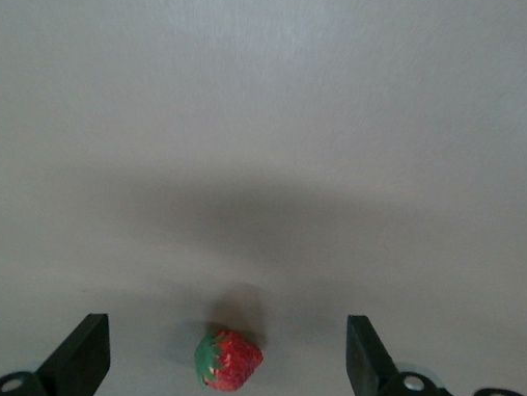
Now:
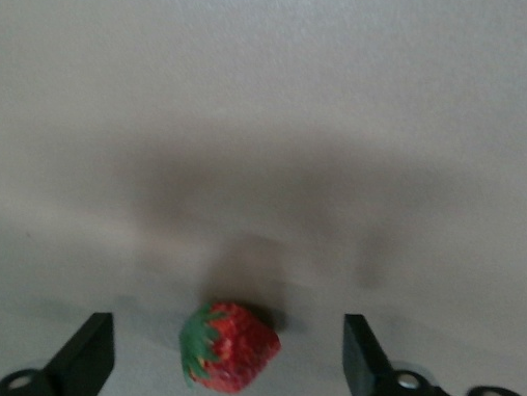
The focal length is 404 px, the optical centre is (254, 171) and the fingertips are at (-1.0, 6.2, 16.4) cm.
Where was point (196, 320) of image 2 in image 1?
[206, 343]
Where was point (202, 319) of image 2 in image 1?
[210, 342]
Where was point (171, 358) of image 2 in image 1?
[185, 371]
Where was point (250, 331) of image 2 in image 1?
[242, 347]
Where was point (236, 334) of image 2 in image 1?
[233, 350]
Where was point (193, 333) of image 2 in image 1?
[205, 351]
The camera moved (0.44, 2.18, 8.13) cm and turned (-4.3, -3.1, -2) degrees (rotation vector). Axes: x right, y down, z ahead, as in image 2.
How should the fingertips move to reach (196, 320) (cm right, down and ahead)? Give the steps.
Match in image 1: (206, 343)
Lens distortion: small
Without the rotation = (206, 343) rotated by (4.3, 3.1, 2) degrees = (224, 306)
Disparity in x = 224 − 196 = 28 px
Pixels from centre = 224 − 254 = -30 px
Depth = (focal length × move right − pixels from centre × move ahead) ÷ disparity = (404 × 0.44 − (-30) × 8.13) ÷ 28 = (177.76 − (-243.9)) ÷ 28 = 421.66 ÷ 28 = 15.1 cm
Right of the camera = (x − centre x) × depth ÷ focal length = (196 − 254) × 15.1 ÷ 404 = -2.2 cm
Down from the camera = (y − centre y) × depth ÷ focal length = (320 − 171) × 15.1 ÷ 404 = 5.6 cm
Offset = (right, down, depth) − fingertips = (-2.2, 5.6, 15.1) − (-1.0, 6.2, 16.4) = (-1.2, -0.6, -1.3) cm
If I closed now, would that point be between the fingertips? yes
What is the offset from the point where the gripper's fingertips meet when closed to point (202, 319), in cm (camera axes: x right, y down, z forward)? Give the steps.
Match in image 1: (210, 342)
Lens distortion: small
Without the rotation = (210, 342) rotated by (4.3, 3.1, 2) degrees = (228, 305)
Disparity in x = 228 − 202 = 26 px
Pixels from centre = 228 − 254 = -26 px
Depth = (focal length × move right − pixels from centre × move ahead) ÷ disparity = (404 × 0.44 − (-26) × 8.13) ÷ 26 = (177.76 − (-211.38)) ÷ 26 = 389.14 ÷ 26 = 15.0 cm
Right of the camera = (x − centre x) × depth ÷ focal length = (202 − 254) × 15.0 ÷ 404 = -1.9 cm
Down from the camera = (y − centre y) × depth ÷ focal length = (319 − 171) × 15.0 ÷ 404 = 5.5 cm
Offset = (right, down, depth) − fingertips = (-1.9, 5.5, 15.0) − (-1.0, 6.2, 16.4) = (-0.9, -0.7, -1.4) cm
If I closed now, would that point be between the fingertips? yes
